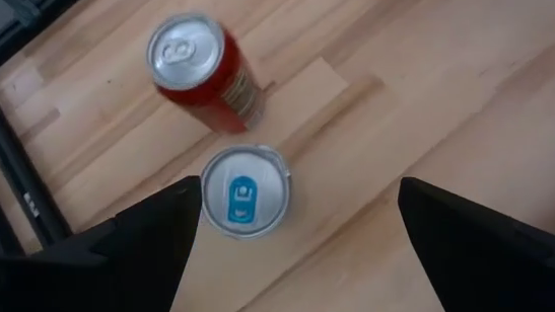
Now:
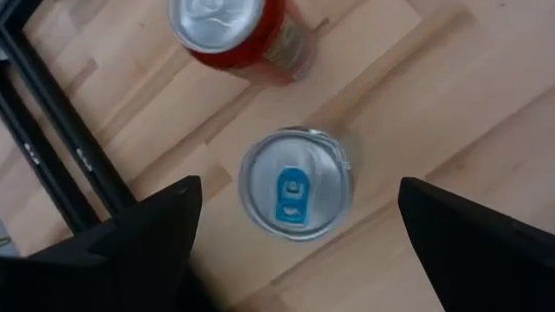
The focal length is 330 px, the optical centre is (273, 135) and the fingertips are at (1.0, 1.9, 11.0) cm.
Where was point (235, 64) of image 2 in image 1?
[198, 102]
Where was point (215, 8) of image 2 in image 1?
[186, 55]
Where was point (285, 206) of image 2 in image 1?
[236, 208]
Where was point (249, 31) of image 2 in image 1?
[211, 73]
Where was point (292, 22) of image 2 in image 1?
[246, 74]
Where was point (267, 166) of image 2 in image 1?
[221, 176]
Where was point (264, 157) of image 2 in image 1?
[219, 169]
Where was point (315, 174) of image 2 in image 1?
[262, 182]
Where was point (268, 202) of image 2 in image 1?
[221, 205]
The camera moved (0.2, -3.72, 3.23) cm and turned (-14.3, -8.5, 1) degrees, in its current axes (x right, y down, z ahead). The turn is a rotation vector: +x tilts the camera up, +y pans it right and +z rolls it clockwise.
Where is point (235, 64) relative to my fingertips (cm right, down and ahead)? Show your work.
In image 1: (198, 102)
Lens distortion: small
Without the rotation = (198, 102) rotated by (14.3, 8.5, -1) degrees = (244, 17)
Disparity in y = 17 - 64 = -47 px
Pixels from centre = 17 - 135 = -118 px
Depth = (focal length · move down - pixels from centre · move ahead) / disparity = (330 · (-3.72) - (-118) · 3.23) / (-47) = (-1227.6 - (-381.14)) / (-47) = -846.46 / (-47) = 18.0 cm
Right of the camera = (x - centre x) · depth / focal length = (235 - 273) · 18.0 / 330 = -2.1 cm
Down from the camera = (y - centre y) · depth / focal length = (64 - 135) · 18.0 / 330 = -3.9 cm
Offset = (right, down, depth) - fingertips = (-2.1, -3.9, 18.0) - (1.0, 1.9, 11.0) = (-3.1, -5.8, 7.0) cm
Would the fingertips close on that exact spot? no
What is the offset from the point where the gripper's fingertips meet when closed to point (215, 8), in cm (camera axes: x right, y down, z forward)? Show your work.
In image 1: (186, 55)
Lens distortion: small
Without the rotation = (186, 55) rotated by (14.3, 8.5, -1) degrees = (229, -35)
Disparity in y = -35 - 8 = -43 px
Pixels from centre = -35 - 135 = -170 px
Depth = (focal length · move down - pixels from centre · move ahead) / disparity = (330 · (-3.72) - (-170) · 3.23) / (-43) = (-1227.6 - (-549.1)) / (-43) = -678.5 / (-43) = 15.8 cm
Right of the camera = (x - centre x) · depth / focal length = (215 - 273) · 15.8 / 330 = -2.8 cm
Down from the camera = (y - centre y) · depth / focal length = (8 - 135) · 15.8 / 330 = -6.1 cm
Offset = (right, down, depth) - fingertips = (-2.8, -6.1, 15.8) - (1.0, 1.9, 11.0) = (-3.8, -8.0, 4.8) cm
Would the fingertips close on that exact spot? no
